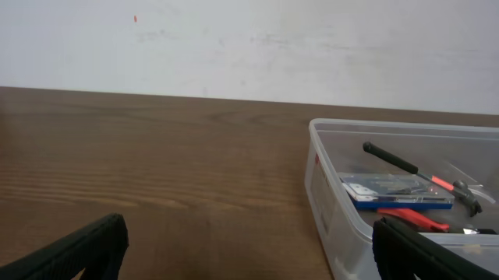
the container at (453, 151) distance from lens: 369 millimetres
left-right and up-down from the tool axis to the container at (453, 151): 297 millimetres right / 105 millimetres down
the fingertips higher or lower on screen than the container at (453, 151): lower
